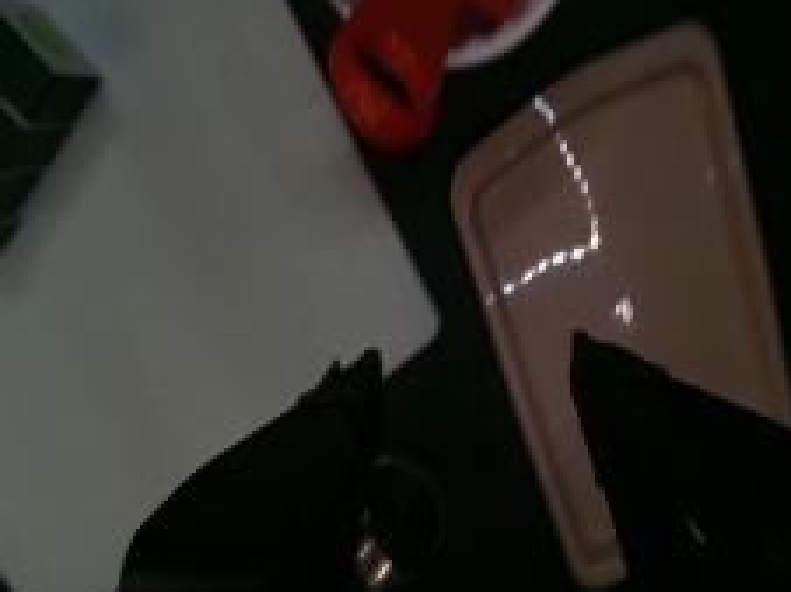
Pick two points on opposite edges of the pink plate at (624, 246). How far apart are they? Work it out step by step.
Real size ~ 14.2 cm
Edge pixels: (500, 351), (763, 268)
Apparent size = sqrt((763 - 500)**2 + (351 - 268)**2) = 276 px
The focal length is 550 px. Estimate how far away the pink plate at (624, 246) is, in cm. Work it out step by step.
Distance = focal length * real size / apparent size = 550 * 14.2 / 276 = 28.3 cm
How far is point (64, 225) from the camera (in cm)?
25.9
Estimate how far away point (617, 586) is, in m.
0.328
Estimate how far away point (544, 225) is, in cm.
27.6
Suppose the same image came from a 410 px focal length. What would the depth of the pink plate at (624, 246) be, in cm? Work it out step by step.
Distance = focal length * real size / apparent size = 410 * 14.2 / 276 = 21.1 cm
